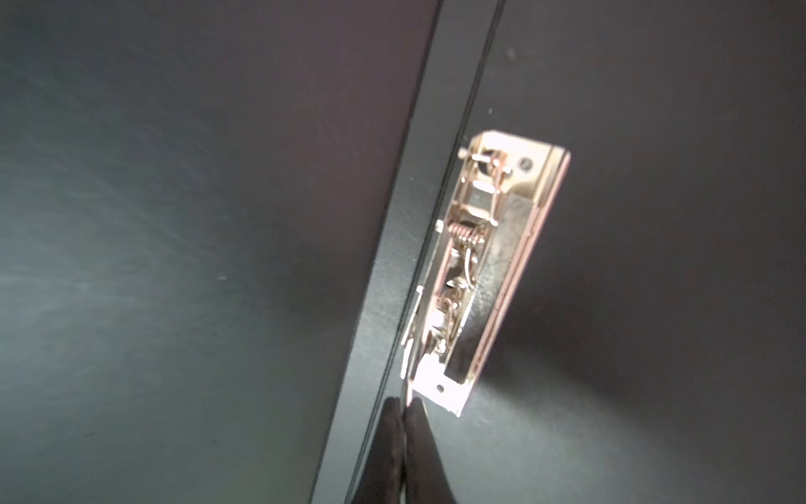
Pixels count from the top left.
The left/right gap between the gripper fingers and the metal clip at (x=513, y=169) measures 3.7 cm right.
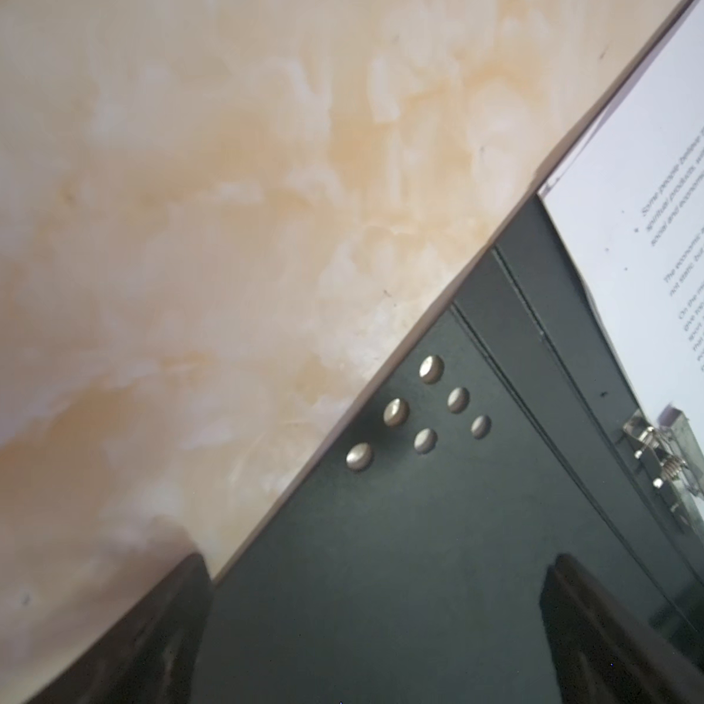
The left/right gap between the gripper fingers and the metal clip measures 12.8 cm right.
